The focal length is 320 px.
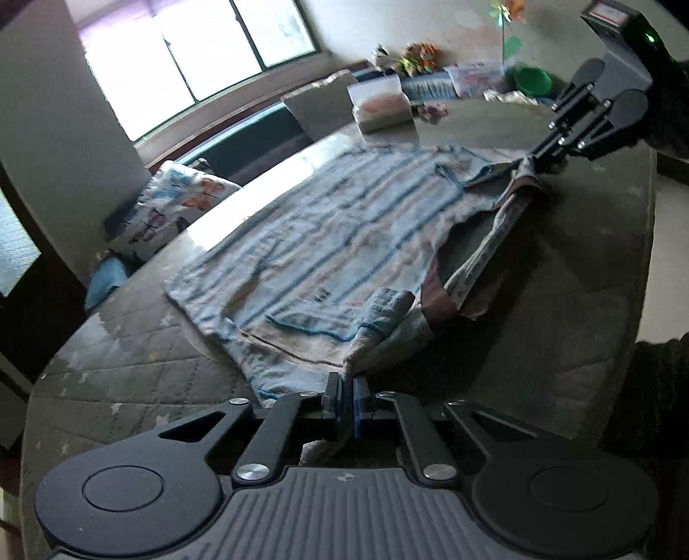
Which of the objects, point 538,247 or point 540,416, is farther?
point 538,247

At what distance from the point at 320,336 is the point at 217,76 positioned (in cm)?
294.7

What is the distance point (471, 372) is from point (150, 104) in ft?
9.57

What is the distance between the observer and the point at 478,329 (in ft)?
0.66

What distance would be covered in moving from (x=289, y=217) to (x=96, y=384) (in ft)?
1.19

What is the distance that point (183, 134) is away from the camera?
2.02m

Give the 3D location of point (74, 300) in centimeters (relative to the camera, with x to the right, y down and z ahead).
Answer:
(-176.5, 0.1, 149.7)

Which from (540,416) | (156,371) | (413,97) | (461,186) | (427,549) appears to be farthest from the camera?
(413,97)

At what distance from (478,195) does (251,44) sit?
3.05 metres

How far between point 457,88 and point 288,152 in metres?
1.22

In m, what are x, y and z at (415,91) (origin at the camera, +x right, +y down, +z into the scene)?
(0.511, -1.562, 1.982)

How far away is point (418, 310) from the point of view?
17.5 centimetres

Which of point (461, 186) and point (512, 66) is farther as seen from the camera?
point (512, 66)

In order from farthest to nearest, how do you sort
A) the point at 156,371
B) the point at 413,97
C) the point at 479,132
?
the point at 413,97 → the point at 479,132 → the point at 156,371

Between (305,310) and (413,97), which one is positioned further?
(413,97)

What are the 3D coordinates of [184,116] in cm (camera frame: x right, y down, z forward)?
(-129.6, -145.3, 197.5)

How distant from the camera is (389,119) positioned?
604mm

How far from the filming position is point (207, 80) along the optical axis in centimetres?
207.9

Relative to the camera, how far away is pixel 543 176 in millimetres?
299

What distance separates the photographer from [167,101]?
1.95 meters

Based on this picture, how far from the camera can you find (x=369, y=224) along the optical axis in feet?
1.11

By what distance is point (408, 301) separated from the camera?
0.573 feet

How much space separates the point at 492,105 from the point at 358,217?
488 mm
